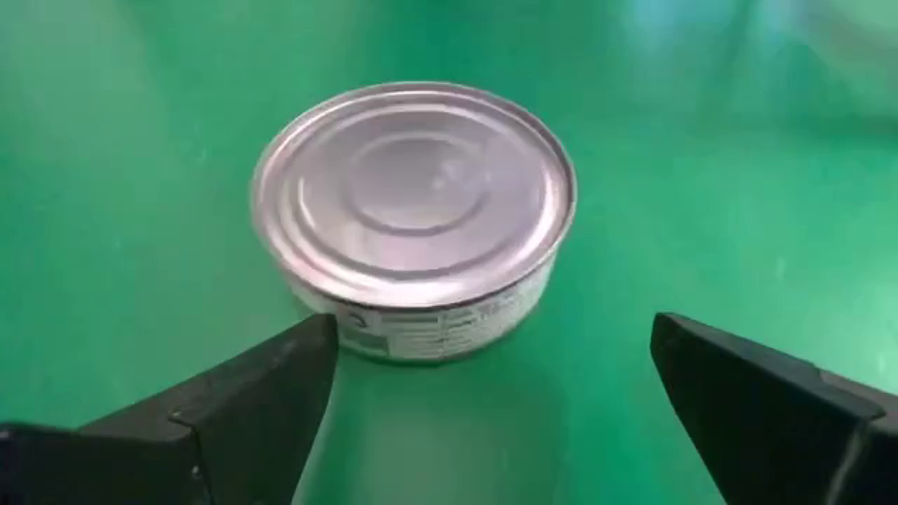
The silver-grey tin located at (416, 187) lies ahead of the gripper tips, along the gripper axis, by 1.8cm.
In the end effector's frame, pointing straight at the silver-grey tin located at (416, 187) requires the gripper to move up.
